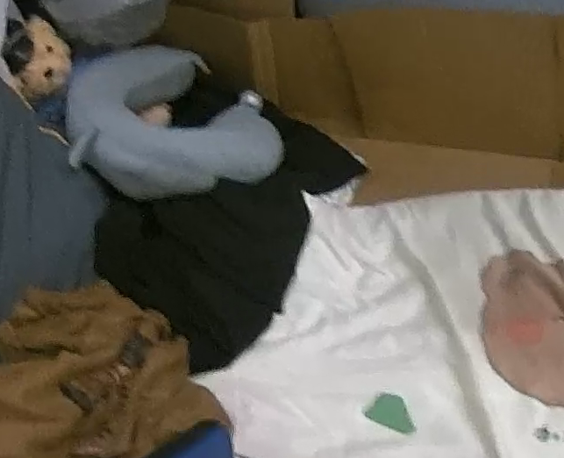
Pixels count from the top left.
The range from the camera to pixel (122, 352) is 26.8 in.
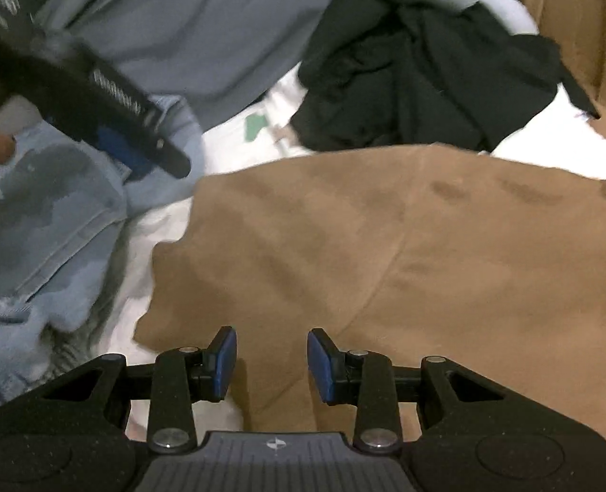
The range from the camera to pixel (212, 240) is 9.9 in.
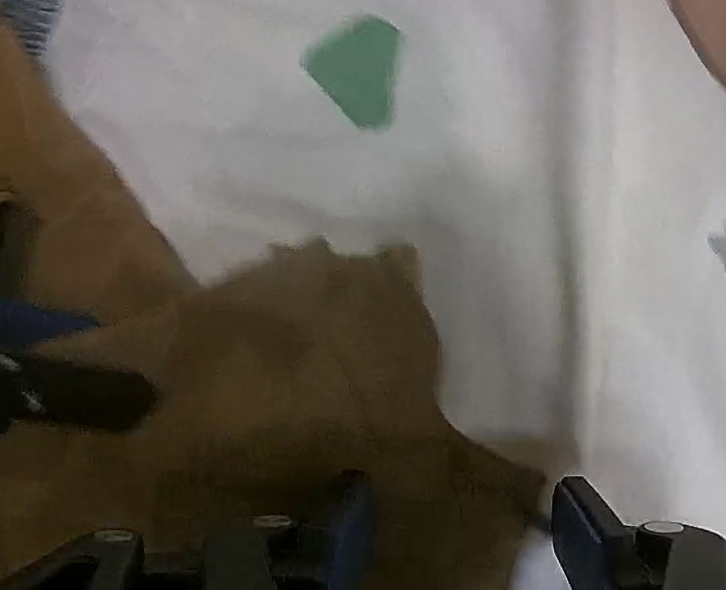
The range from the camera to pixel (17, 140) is 12.5 in.
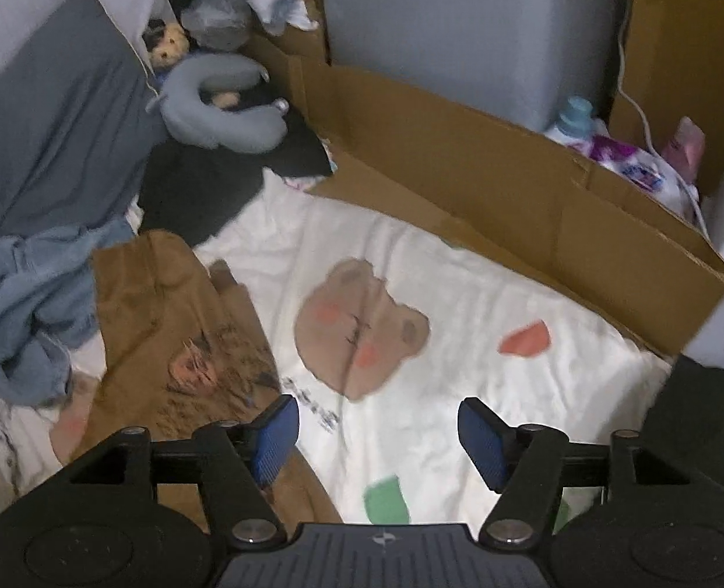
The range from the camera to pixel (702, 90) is 20.3 in.
